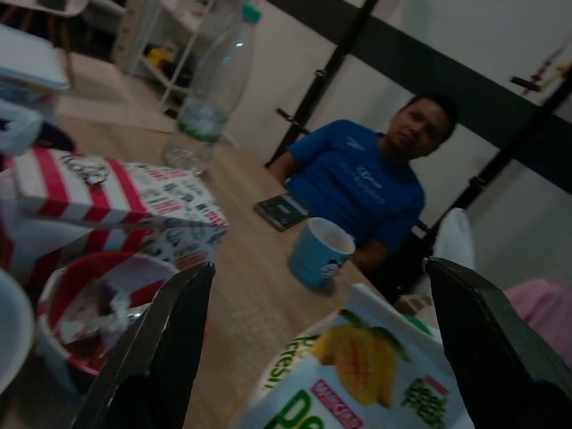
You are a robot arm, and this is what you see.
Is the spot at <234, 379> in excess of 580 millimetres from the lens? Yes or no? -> no
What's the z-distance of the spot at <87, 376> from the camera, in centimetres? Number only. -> 23.9
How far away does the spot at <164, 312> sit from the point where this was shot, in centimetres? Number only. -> 7.7
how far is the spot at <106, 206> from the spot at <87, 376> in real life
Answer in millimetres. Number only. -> 144
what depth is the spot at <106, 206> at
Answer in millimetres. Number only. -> 318
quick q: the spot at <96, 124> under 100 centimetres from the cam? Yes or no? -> yes
